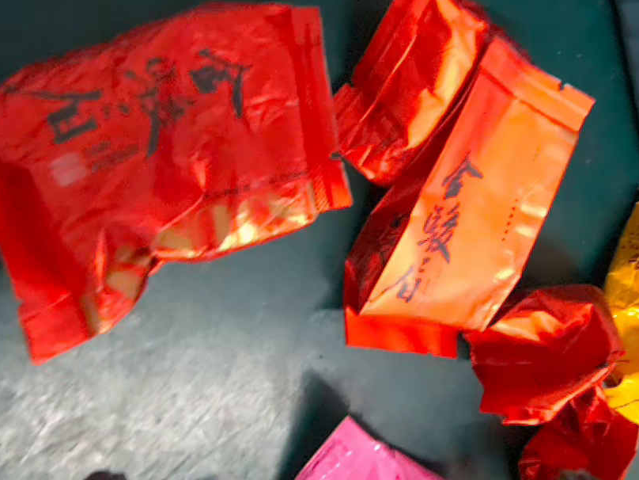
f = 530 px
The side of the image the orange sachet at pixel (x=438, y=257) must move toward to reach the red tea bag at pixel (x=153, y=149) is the left.
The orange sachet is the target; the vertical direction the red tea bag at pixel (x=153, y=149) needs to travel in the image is down.
